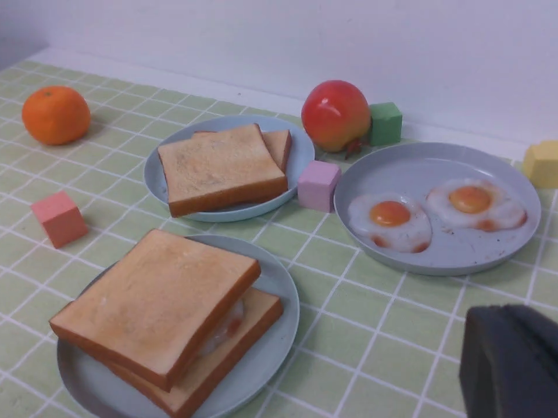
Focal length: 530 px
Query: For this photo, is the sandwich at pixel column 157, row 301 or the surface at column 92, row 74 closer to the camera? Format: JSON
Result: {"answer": "sandwich at pixel column 157, row 301"}
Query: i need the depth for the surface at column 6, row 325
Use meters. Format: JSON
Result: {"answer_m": 0.451}
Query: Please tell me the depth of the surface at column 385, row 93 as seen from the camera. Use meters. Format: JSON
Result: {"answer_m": 0.644}
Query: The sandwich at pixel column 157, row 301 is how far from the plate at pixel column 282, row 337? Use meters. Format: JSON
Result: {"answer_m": 0.099}
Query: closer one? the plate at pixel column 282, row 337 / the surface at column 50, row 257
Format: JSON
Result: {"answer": "plate at pixel column 282, row 337"}
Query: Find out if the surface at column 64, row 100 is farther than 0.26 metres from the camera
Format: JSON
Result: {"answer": true}
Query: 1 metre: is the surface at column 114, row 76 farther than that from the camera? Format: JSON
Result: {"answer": false}
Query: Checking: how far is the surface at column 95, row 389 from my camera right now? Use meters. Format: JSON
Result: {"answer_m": 0.389}
